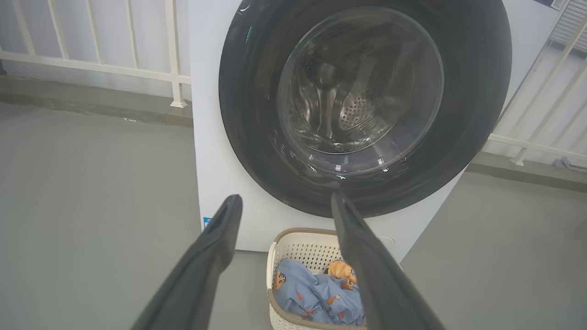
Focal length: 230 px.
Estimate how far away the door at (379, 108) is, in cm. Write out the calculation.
Physical span ≈ 46.0 cm
Endpoints: (220, 108), (500, 108)
Apparent span = 500 - 220 = 280 px
Distance = focal length × physical span / apparent span = 230 × 46.0 / 280 = 37.8 cm
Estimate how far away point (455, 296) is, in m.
0.608
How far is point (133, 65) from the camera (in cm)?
102.0
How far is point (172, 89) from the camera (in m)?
1.128
